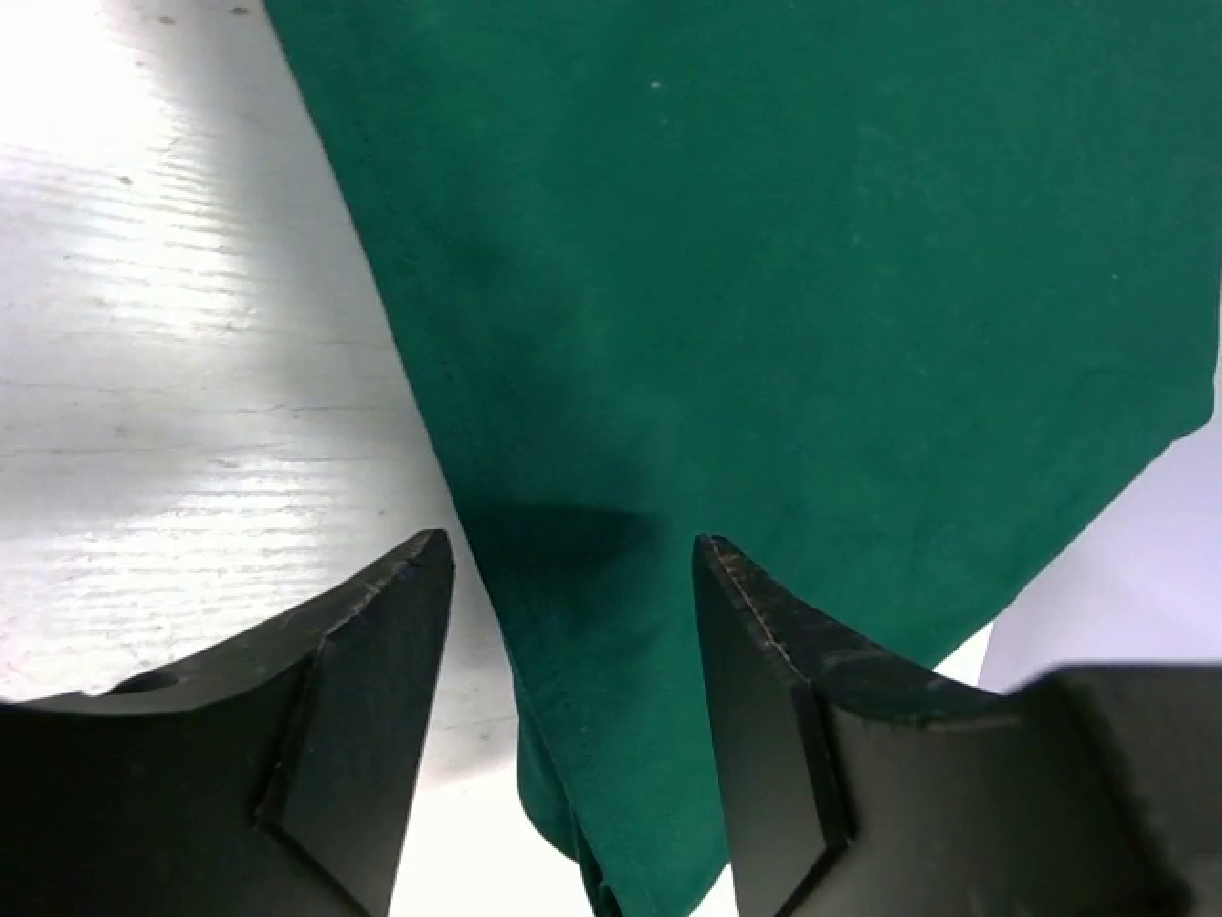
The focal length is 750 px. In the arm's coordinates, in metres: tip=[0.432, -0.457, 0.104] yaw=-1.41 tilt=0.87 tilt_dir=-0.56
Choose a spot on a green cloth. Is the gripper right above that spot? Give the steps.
Green cloth: at (837, 285)
Going straight down, the gripper lands at: (534, 532)
Gap right in the picture ≈ 0.104 m
Gap up in the picture ≈ 0.049 m
Picture right, in the arm's axes = (cos(yaw), sin(yaw)) = (cos(-1.41), sin(-1.41)) = (0.160, -0.987)
Picture up, in the arm's axes = (-sin(yaw), cos(yaw)) = (0.987, 0.160)
Move = gap right * picture right + gap up * picture up = 0.104 * (0.160, -0.987) + 0.049 * (0.987, 0.160) = (0.065, -0.095) m
Target = tip + move = (0.432, -0.457) + (0.065, -0.095) = (0.497, -0.552) m
Length of the move = sqrt(0.065^2 + (-0.095)^2) = 0.115 m
Lined up (within 0.02 m)? 0.115 >= 0.02, so no
